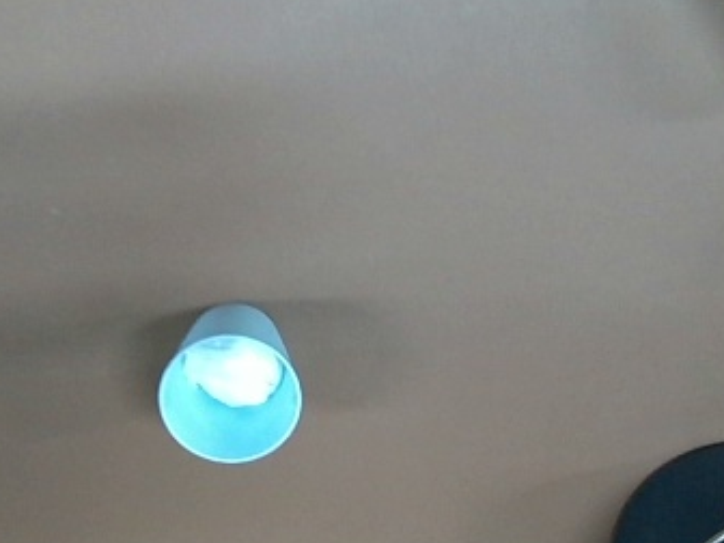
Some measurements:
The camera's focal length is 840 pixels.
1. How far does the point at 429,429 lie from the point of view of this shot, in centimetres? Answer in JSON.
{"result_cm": 55.4}
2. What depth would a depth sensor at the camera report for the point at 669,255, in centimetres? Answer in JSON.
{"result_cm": 53.3}
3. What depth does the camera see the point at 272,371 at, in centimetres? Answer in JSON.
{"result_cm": 49.9}
